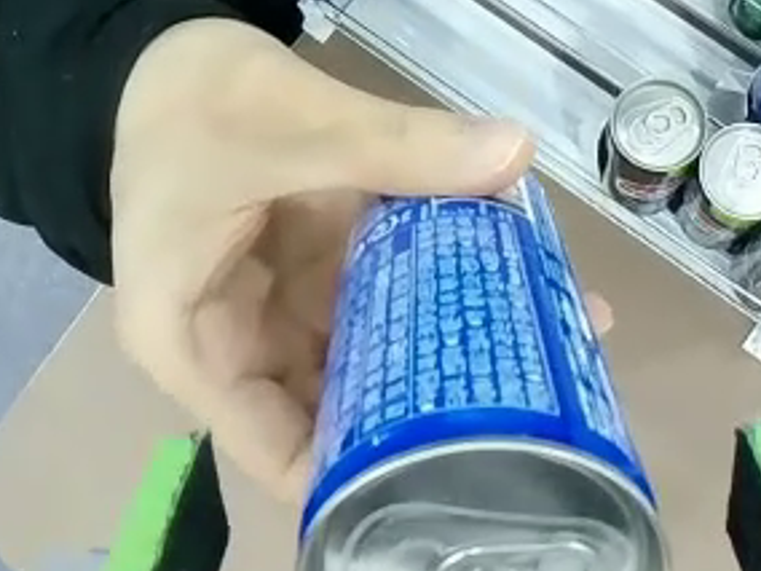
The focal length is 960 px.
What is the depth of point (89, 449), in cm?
59.8
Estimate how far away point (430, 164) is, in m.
0.201
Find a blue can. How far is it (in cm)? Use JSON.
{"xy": [470, 440], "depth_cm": 11.8}
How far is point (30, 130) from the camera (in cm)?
27.2
